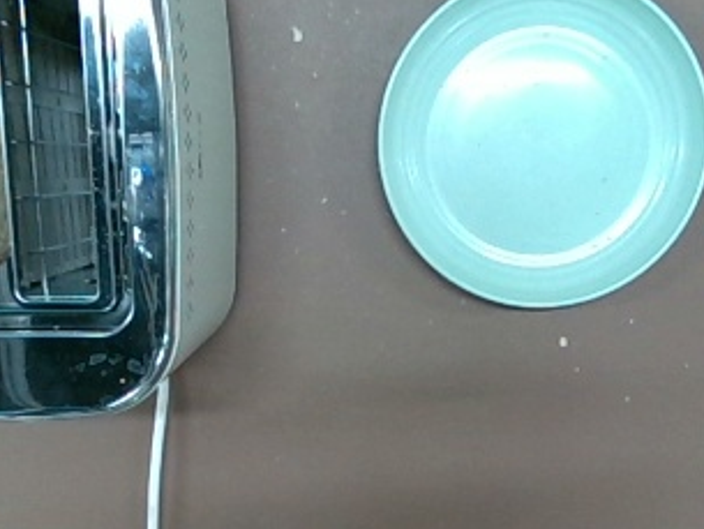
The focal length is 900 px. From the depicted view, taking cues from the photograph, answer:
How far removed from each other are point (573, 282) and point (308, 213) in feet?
0.561

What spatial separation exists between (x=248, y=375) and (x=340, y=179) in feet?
0.459

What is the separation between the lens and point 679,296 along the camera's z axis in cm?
56.7

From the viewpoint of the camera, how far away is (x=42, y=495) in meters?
0.597

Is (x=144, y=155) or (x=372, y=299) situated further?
(x=372, y=299)

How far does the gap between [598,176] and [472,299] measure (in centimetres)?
10.9

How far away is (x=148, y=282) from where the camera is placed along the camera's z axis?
1.305 ft

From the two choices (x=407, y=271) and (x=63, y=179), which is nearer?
(x=63, y=179)

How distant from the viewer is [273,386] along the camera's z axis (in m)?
0.583

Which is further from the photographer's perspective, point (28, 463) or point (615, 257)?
point (28, 463)

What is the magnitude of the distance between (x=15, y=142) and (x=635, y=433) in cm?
41.2

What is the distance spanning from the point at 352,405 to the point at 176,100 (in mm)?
257

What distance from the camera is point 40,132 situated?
1.387 ft

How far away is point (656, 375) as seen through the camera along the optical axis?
1.881 feet

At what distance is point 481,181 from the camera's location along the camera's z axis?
0.557 metres

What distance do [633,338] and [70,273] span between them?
1.152ft

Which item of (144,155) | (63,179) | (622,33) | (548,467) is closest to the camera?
(144,155)

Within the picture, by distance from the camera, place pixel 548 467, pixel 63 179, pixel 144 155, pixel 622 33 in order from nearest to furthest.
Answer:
pixel 144 155 < pixel 63 179 < pixel 622 33 < pixel 548 467

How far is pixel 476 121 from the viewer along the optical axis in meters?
0.554

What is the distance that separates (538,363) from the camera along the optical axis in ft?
1.887

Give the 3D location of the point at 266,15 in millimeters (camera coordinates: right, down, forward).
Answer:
(-51, -149, 559)

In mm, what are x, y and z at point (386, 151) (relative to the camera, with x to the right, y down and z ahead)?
(21, -66, 544)

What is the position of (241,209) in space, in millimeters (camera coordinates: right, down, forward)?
(-69, -34, 572)
